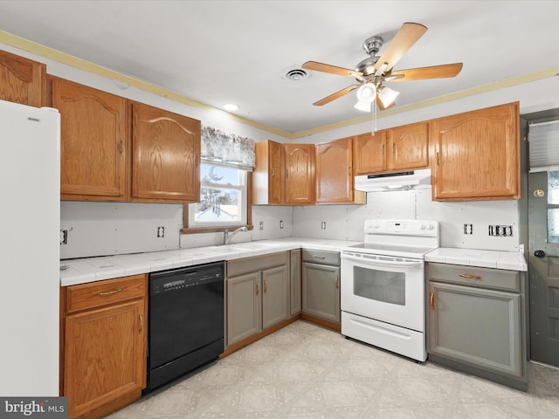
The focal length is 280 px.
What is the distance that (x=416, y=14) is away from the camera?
5.52ft

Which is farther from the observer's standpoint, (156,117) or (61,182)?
(156,117)

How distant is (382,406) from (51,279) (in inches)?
82.6

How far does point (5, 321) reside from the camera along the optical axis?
122 centimetres

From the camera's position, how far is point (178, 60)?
2.18 m

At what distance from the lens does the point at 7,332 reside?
122cm

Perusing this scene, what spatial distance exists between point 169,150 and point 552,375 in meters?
3.61

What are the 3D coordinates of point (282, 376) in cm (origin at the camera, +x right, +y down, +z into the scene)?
(2, 132, 220)

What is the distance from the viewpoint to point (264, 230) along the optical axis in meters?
3.77

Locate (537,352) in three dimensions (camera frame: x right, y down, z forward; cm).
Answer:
(223, 123, 241)

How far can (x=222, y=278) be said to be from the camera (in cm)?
240

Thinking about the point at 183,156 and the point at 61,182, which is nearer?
the point at 61,182

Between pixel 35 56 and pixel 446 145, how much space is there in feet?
11.0

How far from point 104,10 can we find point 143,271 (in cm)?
163

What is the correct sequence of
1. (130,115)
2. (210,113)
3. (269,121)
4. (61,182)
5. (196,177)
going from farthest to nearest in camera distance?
(269,121), (210,113), (196,177), (130,115), (61,182)

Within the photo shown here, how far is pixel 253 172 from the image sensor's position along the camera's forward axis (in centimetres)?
357

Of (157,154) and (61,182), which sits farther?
(157,154)

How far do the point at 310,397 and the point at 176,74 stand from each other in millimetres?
2748

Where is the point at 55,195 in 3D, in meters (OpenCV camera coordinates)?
(-1.09, -0.07, 1.35)

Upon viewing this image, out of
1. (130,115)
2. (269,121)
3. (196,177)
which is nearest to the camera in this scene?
(130,115)

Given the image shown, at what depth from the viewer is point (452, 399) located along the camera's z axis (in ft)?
6.32

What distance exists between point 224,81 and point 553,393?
11.5ft

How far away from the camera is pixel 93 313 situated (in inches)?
66.6
